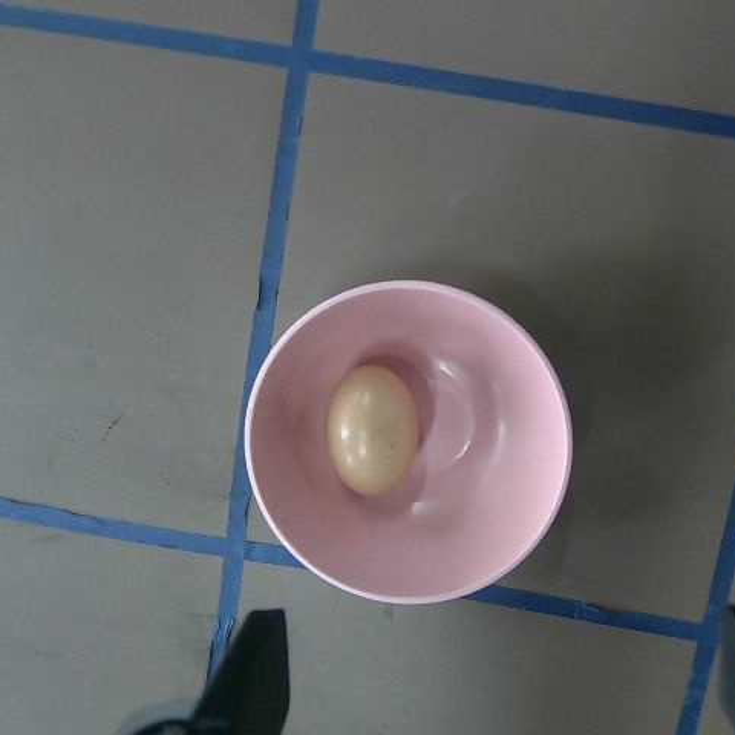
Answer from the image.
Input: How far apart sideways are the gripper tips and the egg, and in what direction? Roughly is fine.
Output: left: 4 cm
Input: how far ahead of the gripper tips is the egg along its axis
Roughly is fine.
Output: 15 cm
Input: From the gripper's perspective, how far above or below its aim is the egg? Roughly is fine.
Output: up: 2 cm
